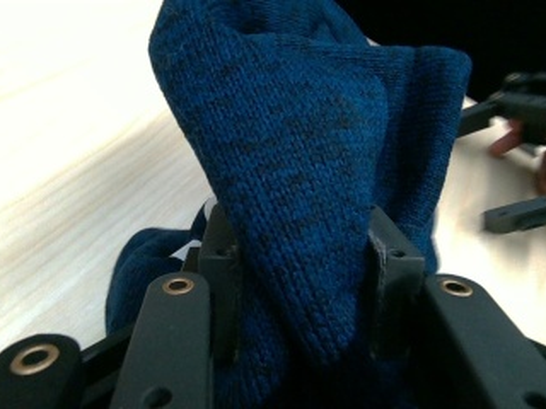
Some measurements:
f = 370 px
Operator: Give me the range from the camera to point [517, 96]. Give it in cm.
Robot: approx. 29.5 cm
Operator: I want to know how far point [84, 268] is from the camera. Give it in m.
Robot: approx. 0.163 m
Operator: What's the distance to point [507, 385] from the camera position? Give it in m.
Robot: approx. 0.050 m
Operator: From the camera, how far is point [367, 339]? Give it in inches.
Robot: approx. 3.1 in
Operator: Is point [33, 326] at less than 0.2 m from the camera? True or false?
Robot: true
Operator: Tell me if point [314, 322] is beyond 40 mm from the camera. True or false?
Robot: true
